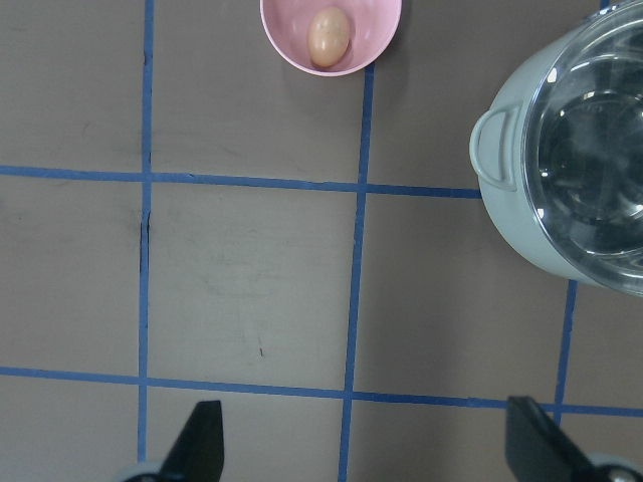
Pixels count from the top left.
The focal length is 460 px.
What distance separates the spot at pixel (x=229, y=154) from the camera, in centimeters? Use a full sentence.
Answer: The spot at pixel (x=229, y=154) is at a depth of 51.3 cm.
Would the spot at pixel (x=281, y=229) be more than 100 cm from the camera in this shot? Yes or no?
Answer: No.
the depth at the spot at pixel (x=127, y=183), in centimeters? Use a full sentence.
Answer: From where the picture was taken, the spot at pixel (x=127, y=183) is about 52.1 cm away.
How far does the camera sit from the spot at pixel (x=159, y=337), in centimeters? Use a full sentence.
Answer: Seen from the camera, the spot at pixel (x=159, y=337) lies at a depth of 53.7 cm.
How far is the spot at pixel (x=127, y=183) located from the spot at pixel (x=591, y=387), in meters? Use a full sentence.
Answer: The Euclidean distance from the spot at pixel (x=127, y=183) to the spot at pixel (x=591, y=387) measures 0.571 m.
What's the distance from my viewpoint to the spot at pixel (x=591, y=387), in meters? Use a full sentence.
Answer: The z-distance from the camera to the spot at pixel (x=591, y=387) is 0.524 m.
